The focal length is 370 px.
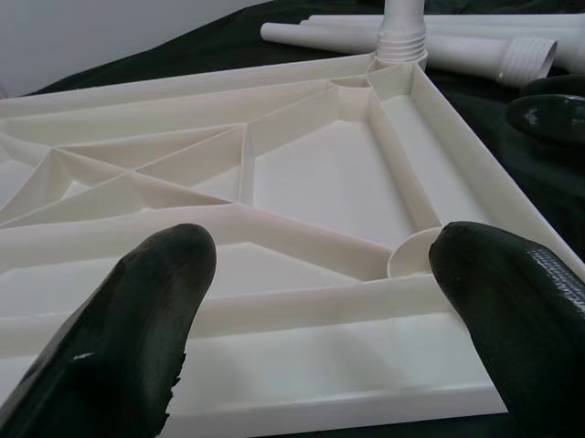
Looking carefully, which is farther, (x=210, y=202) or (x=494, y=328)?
(x=210, y=202)

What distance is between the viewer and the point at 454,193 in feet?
0.834

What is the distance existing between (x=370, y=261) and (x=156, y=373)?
0.506 ft

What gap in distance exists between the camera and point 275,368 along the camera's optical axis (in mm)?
174

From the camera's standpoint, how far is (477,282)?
82 millimetres

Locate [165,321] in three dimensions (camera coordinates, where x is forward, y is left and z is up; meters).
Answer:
(0.073, 0.026, -0.020)

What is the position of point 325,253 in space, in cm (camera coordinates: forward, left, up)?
(22.1, -1.7, -2.1)

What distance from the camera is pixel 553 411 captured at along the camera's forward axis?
61 mm

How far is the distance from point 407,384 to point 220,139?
0.711ft

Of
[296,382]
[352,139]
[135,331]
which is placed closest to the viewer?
[135,331]

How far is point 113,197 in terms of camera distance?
0.260 metres

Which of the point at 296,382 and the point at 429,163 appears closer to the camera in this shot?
the point at 296,382

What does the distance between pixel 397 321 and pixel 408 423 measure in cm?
4.5

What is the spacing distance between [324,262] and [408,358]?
0.074m

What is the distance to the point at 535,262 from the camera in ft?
0.223

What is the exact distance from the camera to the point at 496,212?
0.763 ft

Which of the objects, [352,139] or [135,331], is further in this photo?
[352,139]

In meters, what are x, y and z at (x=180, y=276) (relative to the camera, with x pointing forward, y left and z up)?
(0.082, 0.026, -0.013)

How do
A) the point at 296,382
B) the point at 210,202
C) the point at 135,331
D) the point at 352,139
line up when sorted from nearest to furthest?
the point at 135,331 < the point at 296,382 < the point at 210,202 < the point at 352,139

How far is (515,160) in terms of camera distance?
29.0cm

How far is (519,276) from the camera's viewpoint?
68 millimetres

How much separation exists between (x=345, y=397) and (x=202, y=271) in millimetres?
95

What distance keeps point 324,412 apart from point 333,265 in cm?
8.6
